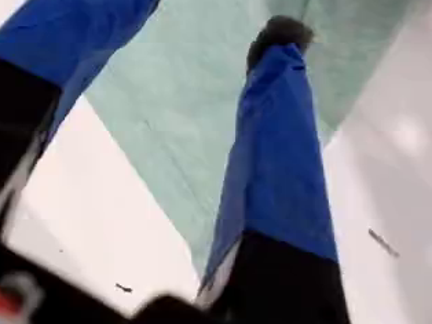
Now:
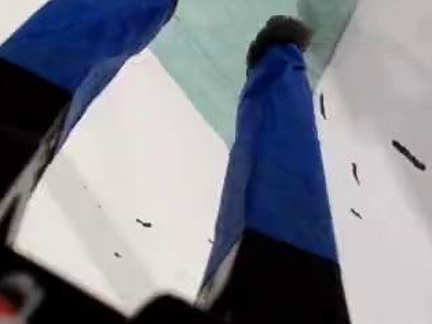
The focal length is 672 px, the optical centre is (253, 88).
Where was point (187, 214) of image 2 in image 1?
[168, 279]
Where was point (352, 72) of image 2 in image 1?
[332, 160]
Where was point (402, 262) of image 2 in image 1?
out of view
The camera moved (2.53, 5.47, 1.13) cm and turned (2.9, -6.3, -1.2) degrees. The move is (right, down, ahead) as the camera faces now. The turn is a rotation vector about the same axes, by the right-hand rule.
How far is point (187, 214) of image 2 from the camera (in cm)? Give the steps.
Match in image 1: (168, 279)
Lens distortion: small
Corrected for the turn = (168, 279) rotated by (-2.9, 6.3, 1.2) degrees = (237, 314)
Shift in y = 314 - 214 = 100 px
Pixels from centre = 314 - 88 = 226 px
Depth = (focal length * move down - pixels from centre * move ahead) / shift = (672 * 5.47 - 226 * 1.13) / 100 = (3675.84 - 255.38) / 100 = 3420.46 / 100 = 34.2 cm
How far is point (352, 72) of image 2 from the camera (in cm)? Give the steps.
Match in image 1: (332, 160)
Lens distortion: small
Corrected for the turn = (332, 160) rotated by (-2.9, 6.3, 1.2) degrees = (407, 199)
Shift in y = 199 - 72 = 127 px
Pixels from centre = 199 - 88 = 111 px
Depth = (focal length * move down - pixels from centre * move ahead) / shift = (672 * 5.47 - 111 * 1.13) / 127 = (3675.84 - 125.43) / 127 = 3550.41 / 127 = 28.0 cm
